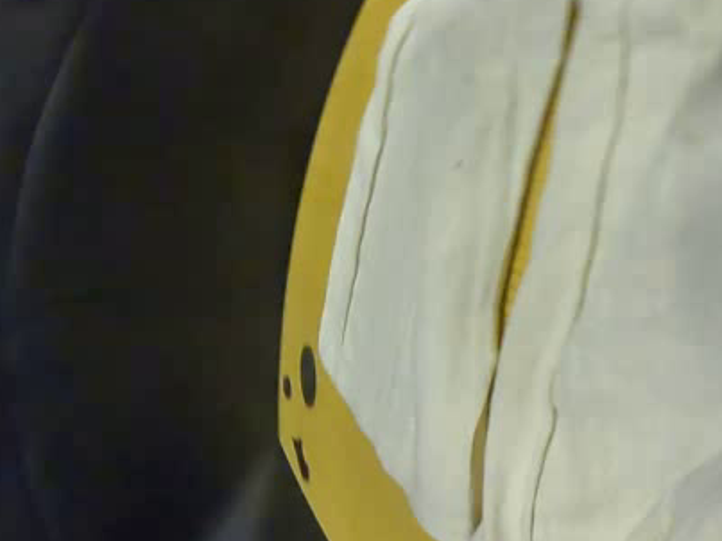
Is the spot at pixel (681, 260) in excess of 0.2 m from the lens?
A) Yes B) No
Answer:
B
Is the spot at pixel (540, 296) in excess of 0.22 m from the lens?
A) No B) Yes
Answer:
A
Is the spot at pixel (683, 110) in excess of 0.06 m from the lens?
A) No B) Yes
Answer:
B
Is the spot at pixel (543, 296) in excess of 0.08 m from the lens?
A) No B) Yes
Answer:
B
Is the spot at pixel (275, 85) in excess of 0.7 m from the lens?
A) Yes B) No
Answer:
B
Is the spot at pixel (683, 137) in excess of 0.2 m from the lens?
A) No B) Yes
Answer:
A
